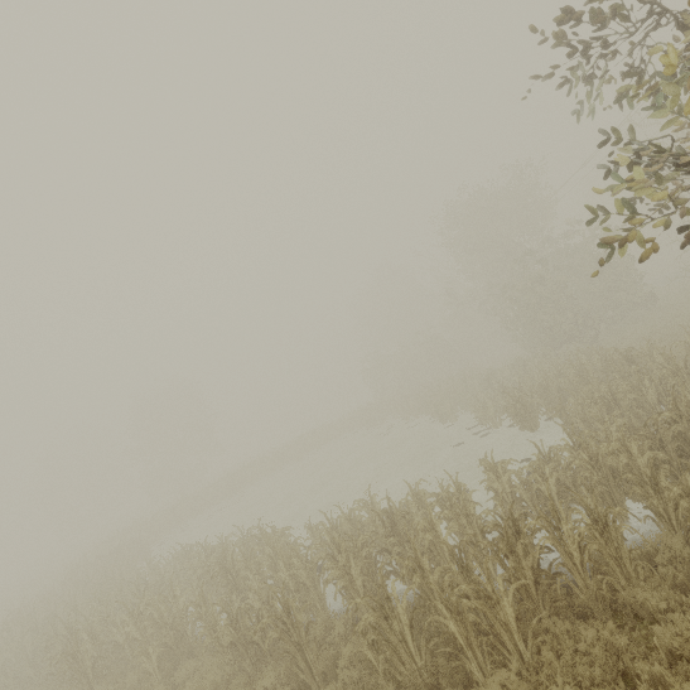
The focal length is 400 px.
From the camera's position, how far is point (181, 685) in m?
9.25

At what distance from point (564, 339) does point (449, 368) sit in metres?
17.1

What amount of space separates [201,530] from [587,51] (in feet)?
101

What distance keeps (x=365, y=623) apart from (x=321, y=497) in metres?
16.7

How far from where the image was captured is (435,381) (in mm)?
31040

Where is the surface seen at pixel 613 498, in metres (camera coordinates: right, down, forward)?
(5.27, 3.03, 7.53)

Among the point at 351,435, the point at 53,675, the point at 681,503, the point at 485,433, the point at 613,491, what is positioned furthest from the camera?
the point at 351,435

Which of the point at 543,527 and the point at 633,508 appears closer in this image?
the point at 543,527

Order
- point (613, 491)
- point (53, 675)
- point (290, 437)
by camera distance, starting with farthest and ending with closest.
point (290, 437) → point (53, 675) → point (613, 491)

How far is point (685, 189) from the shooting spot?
12.1ft

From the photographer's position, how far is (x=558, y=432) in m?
14.3

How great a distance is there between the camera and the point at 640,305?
76.7 feet

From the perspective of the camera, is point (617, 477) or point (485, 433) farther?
point (485, 433)

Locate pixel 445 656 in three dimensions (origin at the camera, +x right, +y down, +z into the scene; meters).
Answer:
(1.55, 4.78, 5.93)

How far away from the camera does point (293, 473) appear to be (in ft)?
106

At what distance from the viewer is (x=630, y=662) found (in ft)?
14.7

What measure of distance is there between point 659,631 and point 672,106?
5.87 meters

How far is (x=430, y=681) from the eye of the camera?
5.58 meters

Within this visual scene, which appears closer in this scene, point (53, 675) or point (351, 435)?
point (53, 675)

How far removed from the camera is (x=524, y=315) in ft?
77.3

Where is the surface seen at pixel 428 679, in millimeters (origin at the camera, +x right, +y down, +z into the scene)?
(1208, 4821, 5578)
